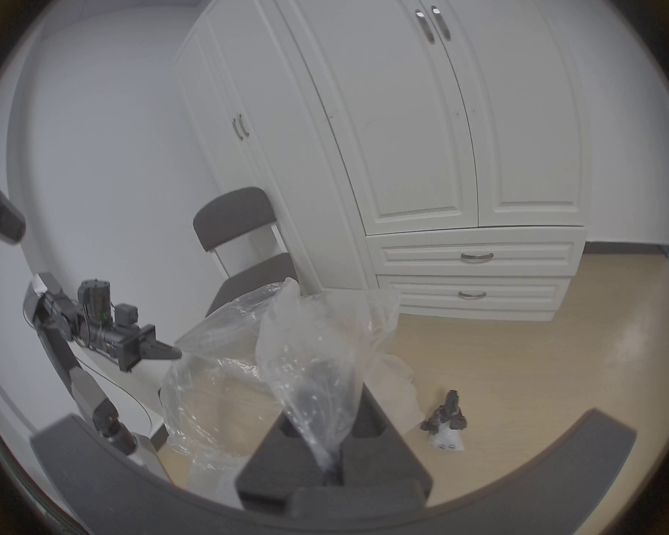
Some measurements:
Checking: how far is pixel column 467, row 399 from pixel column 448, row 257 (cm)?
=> 49.3 centimetres
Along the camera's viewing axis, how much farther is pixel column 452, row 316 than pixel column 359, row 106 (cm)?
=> 30.9 centimetres
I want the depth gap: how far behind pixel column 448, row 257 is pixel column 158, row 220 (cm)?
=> 18.7 centimetres
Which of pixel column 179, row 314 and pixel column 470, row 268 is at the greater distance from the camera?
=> pixel column 179, row 314
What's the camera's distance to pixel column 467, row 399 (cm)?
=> 47.7 centimetres
